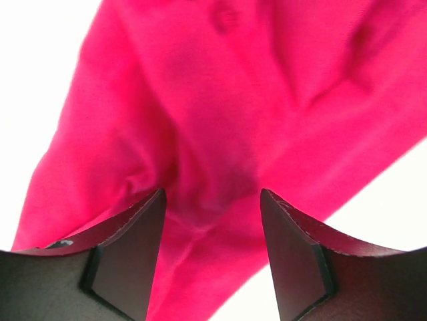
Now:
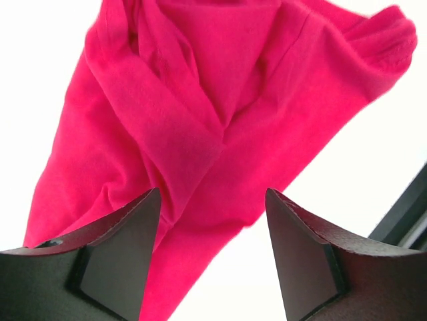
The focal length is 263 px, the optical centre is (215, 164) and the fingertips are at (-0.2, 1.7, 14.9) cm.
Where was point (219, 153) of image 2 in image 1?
[284, 147]
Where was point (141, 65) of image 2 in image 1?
[198, 15]
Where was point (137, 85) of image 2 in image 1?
[189, 43]
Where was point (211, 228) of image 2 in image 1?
[255, 240]
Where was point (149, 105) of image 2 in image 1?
[201, 74]
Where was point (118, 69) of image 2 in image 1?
[164, 18]
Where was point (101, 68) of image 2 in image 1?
[138, 14]
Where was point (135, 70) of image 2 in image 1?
[188, 22]
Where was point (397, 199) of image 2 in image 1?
out of view
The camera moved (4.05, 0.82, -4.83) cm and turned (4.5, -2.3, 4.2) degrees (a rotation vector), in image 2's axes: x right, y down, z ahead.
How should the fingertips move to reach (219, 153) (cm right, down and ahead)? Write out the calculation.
Match in image 1: (284, 147)
Lens distortion: small
Without the rotation = (284, 147) rotated by (-4.5, 2.3, -4.2) degrees = (295, 162)
Shift in x = 295 - 219 = 76 px
Pixels from centre = 295 - 215 = 80 px
Depth = (focal length · move right - pixels from centre · move ahead) / shift = (263 · 4.05 - 80 · (-4.83)) / 76 = (1065.15 - (-386.4)) / 76 = 1451.55 / 76 = 19.1 cm
Right of the camera = (x - centre x) · depth / focal length = (219 - 215) · 19.1 / 263 = 0.3 cm
Down from the camera = (y - centre y) · depth / focal length = (153 - 164) · 19.1 / 263 = -0.8 cm
Offset = (right, down, depth) - fingertips = (0.3, -0.8, 19.1) - (-0.2, 1.7, 14.9) = (0.5, -2.5, 4.2) cm
If I closed now, would that point be between the fingertips? no
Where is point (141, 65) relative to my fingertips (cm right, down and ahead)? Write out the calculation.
Match in image 1: (198, 15)
Lens distortion: small
Without the rotation = (198, 15) rotated by (-4.5, 2.3, -4.2) degrees = (199, 43)
Shift in x = 199 - 141 = 58 px
Pixels from centre = 199 - 215 = -16 px
Depth = (focal length · move right - pixels from centre · move ahead) / shift = (263 · 4.05 - (-16) · (-4.83)) / 58 = (1065.15 - 77.28) / 58 = 987.87 / 58 = 17.0 cm
Right of the camera = (x - centre x) · depth / focal length = (141 - 215) · 17.0 / 263 = -4.8 cm
Down from the camera = (y - centre y) · depth / focal length = (65 - 164) · 17.0 / 263 = -6.4 cm
Offset = (right, down, depth) - fingertips = (-4.8, -6.4, 17.0) - (-0.2, 1.7, 14.9) = (-4.6, -8.1, 2.1) cm
If I closed now, would that point be between the fingertips? no
